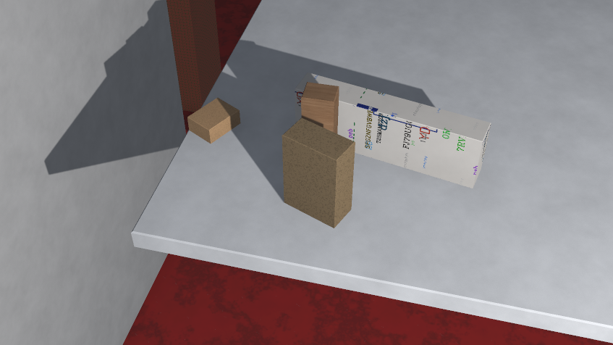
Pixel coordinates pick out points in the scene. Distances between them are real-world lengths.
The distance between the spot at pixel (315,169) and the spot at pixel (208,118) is 0.230 meters.
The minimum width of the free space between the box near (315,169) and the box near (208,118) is 0.149 meters.
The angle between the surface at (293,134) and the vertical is 90 degrees.
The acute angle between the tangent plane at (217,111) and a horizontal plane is 0 degrees.
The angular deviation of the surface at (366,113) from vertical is 1 degree.
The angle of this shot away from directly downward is 46 degrees.
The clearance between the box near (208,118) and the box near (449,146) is 0.083 meters.
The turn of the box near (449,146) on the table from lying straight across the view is 25 degrees.
